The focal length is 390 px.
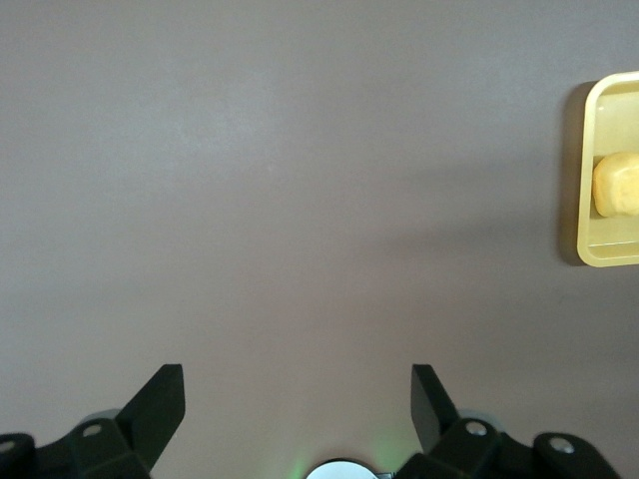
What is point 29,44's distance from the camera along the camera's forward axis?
54.4 centimetres

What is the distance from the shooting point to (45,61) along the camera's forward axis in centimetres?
54.8

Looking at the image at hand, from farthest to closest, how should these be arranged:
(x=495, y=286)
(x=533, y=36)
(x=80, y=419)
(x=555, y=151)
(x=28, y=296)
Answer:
(x=80, y=419)
(x=28, y=296)
(x=495, y=286)
(x=555, y=151)
(x=533, y=36)

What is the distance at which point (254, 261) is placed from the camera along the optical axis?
604 millimetres

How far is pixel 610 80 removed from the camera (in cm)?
50.3

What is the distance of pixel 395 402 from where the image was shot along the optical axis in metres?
0.649

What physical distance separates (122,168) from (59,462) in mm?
561

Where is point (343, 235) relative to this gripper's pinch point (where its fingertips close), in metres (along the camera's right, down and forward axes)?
(0.043, -0.075, 0.423)

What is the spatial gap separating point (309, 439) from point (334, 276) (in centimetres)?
30.4

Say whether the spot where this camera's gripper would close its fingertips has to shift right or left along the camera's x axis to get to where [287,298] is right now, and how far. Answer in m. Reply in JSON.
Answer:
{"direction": "left", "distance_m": 0.046}

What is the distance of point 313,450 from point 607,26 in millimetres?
779

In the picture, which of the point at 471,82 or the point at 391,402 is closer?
the point at 471,82

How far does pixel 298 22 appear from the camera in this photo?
20.53 inches

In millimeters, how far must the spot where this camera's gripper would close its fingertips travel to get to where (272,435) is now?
588

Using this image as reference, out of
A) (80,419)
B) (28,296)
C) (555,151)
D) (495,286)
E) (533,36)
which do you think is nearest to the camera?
(533,36)

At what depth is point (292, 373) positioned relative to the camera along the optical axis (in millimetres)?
647

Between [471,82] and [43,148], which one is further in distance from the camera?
[43,148]

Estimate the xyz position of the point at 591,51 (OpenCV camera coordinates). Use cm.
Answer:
(35.9, -25.7, 51.2)

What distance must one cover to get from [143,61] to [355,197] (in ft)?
1.175

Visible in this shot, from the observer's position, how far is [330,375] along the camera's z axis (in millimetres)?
644

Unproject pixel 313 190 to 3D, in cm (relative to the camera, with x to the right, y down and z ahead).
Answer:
(-1.4, -7.9, 57.4)

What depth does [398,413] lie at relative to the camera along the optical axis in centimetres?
65.4

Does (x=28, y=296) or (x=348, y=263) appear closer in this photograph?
(x=348, y=263)

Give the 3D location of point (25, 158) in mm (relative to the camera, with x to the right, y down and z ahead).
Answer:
(-452, -130, 583)

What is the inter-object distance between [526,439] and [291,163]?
606 mm

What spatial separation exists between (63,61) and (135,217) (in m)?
0.238

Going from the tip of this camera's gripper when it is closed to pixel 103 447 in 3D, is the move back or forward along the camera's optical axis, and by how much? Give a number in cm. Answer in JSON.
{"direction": "back", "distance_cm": 6.8}
